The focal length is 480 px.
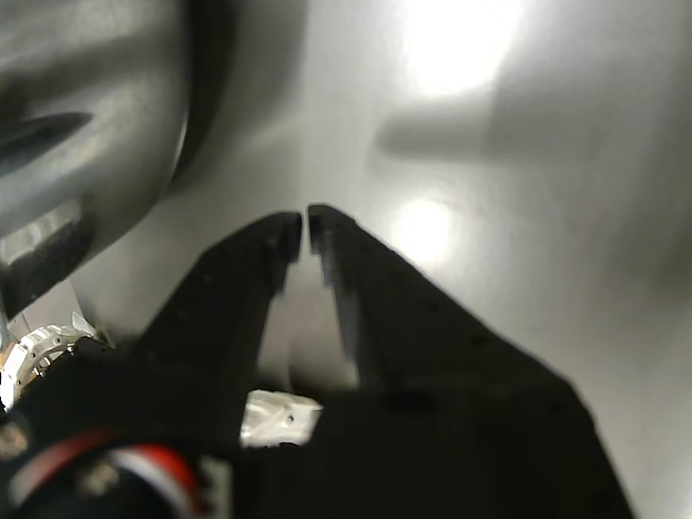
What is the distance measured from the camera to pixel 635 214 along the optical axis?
0.106 meters

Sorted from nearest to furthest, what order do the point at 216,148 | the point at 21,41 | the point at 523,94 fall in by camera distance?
1. the point at 21,41
2. the point at 523,94
3. the point at 216,148

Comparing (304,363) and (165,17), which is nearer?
(165,17)

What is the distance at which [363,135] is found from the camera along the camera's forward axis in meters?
0.138

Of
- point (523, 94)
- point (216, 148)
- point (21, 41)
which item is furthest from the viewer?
point (216, 148)

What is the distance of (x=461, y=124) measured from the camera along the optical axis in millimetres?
121

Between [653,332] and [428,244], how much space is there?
3.10 inches

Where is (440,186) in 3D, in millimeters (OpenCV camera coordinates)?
(27, -21, 134)

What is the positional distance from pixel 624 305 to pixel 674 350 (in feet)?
0.085

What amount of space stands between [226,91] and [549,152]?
10.7 cm

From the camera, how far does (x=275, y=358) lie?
220 mm

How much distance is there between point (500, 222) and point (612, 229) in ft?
0.110

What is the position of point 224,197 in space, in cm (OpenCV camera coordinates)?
(-4.7, -2.4, 18.3)

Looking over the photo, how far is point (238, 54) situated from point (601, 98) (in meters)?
0.111

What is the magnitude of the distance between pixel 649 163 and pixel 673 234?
0.069ft

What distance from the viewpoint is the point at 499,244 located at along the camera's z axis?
0.438 feet

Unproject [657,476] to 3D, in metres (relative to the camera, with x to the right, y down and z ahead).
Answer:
(0.128, 0.088, 0.140)

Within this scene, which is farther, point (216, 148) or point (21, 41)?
point (216, 148)

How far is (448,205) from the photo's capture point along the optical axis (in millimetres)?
136

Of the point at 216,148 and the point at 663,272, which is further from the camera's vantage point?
the point at 216,148

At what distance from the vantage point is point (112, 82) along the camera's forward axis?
0.360 feet

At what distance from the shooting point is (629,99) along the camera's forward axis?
3.63 inches

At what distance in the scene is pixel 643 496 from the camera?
0.484 ft
